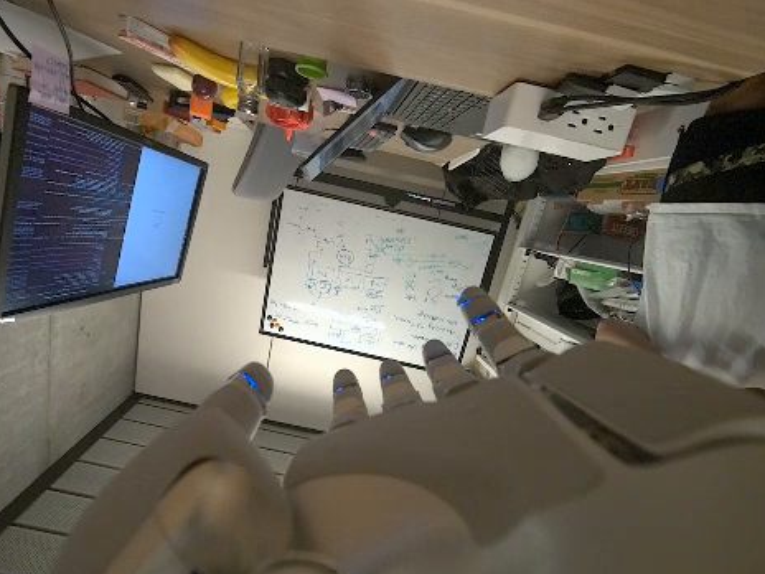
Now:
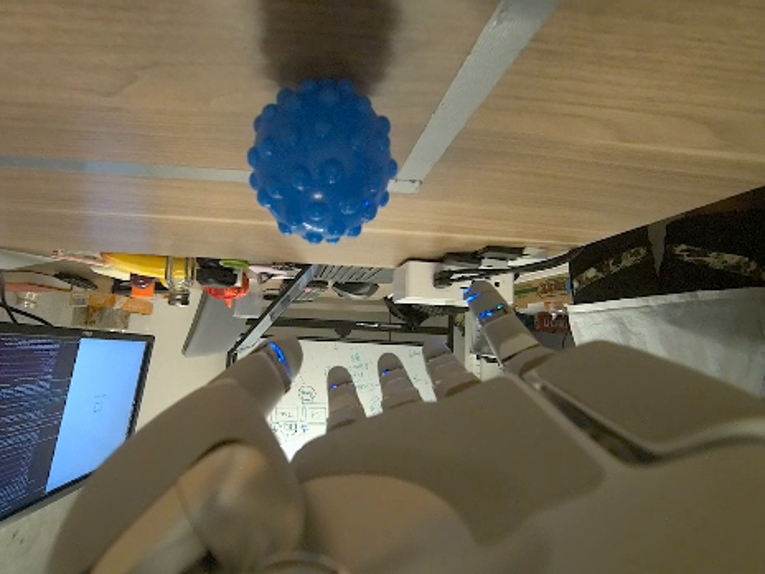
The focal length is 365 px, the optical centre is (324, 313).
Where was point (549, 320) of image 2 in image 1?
[620, 224]
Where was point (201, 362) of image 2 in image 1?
[249, 205]
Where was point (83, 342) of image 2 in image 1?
[144, 150]
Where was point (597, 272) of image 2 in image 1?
[704, 168]
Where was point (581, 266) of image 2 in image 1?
[687, 159]
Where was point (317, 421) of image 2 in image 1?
[351, 285]
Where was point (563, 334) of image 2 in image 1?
[629, 242]
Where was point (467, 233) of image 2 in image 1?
[608, 34]
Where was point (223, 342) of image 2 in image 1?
[272, 186]
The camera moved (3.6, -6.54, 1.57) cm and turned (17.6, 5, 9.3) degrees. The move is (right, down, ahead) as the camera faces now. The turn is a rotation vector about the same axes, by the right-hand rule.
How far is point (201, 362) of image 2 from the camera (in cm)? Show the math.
In image 1: (249, 205)
Lens distortion: small, but non-square pixels can throw off triangulation
Depth ~ 218.7 cm
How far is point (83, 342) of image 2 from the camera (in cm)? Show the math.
In image 1: (144, 150)
Lens distortion: small, but non-square pixels can throw off triangulation
Depth ~ 84.0 cm
